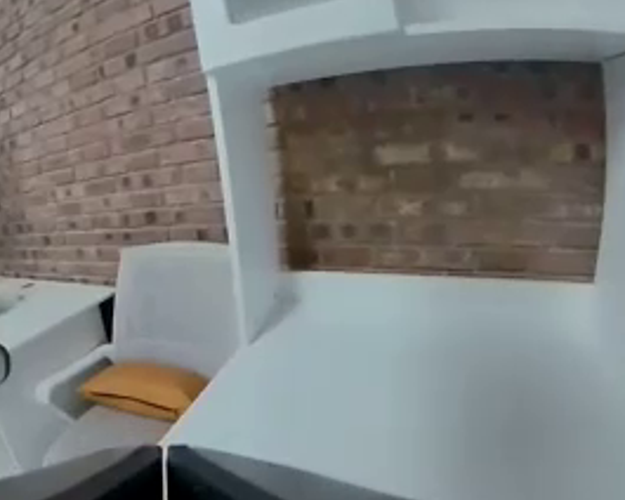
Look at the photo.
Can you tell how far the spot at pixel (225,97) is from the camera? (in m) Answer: 0.579 metres
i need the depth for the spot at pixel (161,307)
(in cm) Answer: 95.2 centimetres
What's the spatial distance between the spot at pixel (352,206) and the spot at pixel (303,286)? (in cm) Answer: 21.6 centimetres
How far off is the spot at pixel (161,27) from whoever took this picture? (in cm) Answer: 81.8 centimetres
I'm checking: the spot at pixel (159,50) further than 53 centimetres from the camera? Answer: yes
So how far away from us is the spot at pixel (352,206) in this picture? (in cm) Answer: 87.0 centimetres
